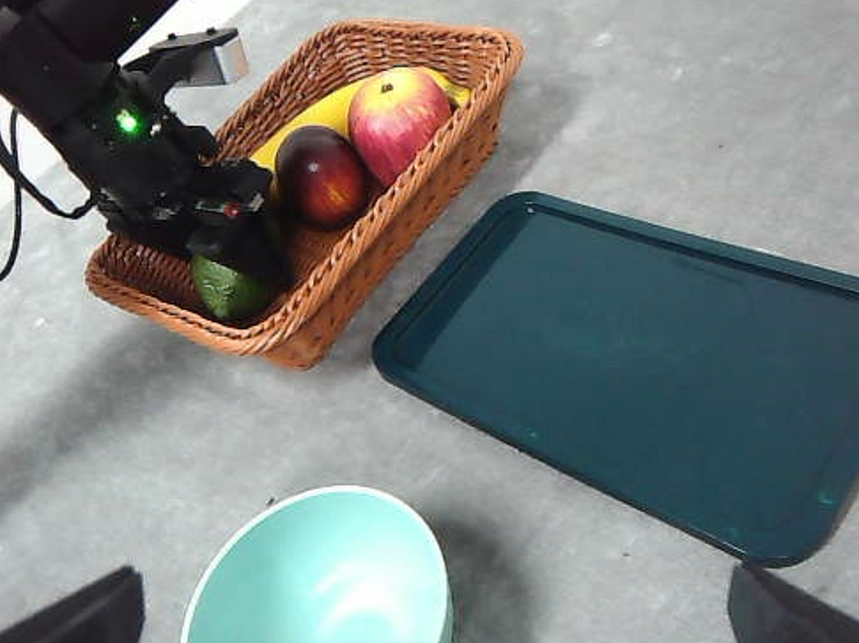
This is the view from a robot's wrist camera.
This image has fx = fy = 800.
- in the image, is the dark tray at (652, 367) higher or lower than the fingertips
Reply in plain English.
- In the image, the dark tray at (652, 367) appears higher than the fingertips.
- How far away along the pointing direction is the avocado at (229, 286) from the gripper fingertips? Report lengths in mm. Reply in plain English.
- The fingertips would draw even with the avocado at (229, 286) after a forward move of 380 mm.
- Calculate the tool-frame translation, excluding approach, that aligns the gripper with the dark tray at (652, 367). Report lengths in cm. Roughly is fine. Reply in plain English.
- Aligning the claw with the dark tray at (652, 367) in the gripper frame takes 11 cm right and 6 cm down.
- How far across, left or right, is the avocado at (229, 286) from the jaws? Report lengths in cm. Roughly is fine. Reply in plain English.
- The lateral move that lines the hand up with the avocado at (229, 286) is 13 cm left.
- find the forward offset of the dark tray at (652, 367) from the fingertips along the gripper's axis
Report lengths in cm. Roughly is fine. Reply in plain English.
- Measured along the approach axis, the fingertips are short of the dark tray at (652, 367) by 29 cm.
